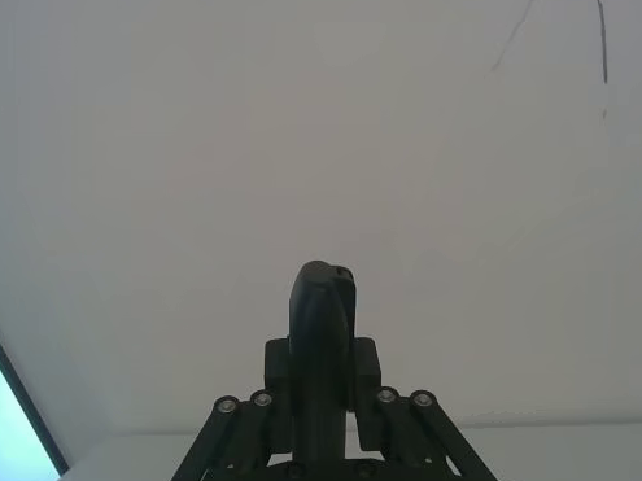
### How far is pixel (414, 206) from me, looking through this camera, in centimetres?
about 48.1 centimetres

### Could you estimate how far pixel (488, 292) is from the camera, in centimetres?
about 49.3 centimetres

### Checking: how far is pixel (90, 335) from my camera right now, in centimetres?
about 66.2 centimetres

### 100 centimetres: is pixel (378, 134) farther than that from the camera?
no

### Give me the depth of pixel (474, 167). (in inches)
about 17.8 inches

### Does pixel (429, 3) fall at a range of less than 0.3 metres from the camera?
no

